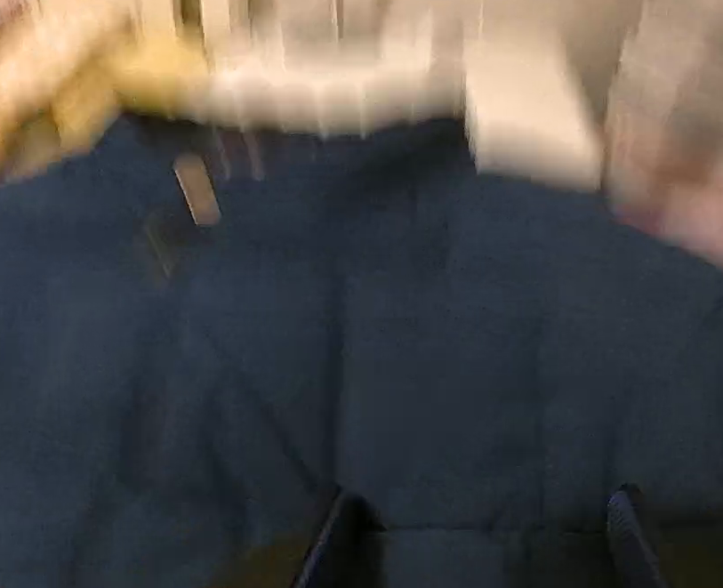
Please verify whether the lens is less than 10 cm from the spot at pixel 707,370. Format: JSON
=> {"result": false}
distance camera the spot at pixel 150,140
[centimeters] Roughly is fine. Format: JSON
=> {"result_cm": 22}
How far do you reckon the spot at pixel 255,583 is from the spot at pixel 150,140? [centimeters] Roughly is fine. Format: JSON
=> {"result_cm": 20}
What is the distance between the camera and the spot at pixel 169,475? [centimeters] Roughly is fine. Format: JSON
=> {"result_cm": 12}
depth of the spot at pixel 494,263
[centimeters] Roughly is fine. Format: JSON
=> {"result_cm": 16}
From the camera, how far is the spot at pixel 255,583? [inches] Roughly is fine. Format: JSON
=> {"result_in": 3}
